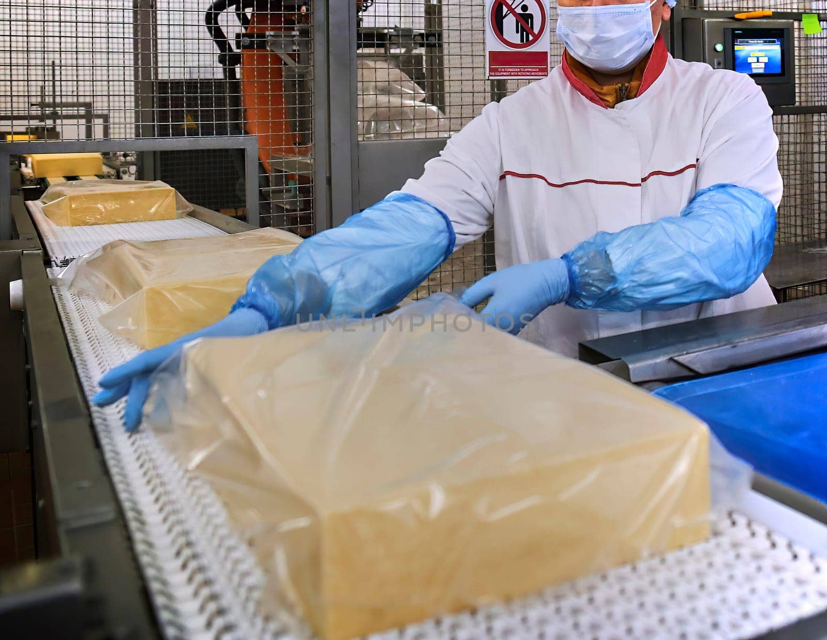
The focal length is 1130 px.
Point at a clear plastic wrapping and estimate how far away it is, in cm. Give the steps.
Pixel: (173, 281)
Opposite edges: (62, 283), (300, 241)
Span in pixels = √((300 - 62)² + (283 - 241)²) = 242 px
Real span ≈ 38.4 cm
Depth = focal length × real span / span in pixels = 1130 × 38.4 / 242 = 179.3 cm
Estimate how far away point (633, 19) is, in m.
2.21
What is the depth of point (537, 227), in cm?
233.7
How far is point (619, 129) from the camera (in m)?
2.25
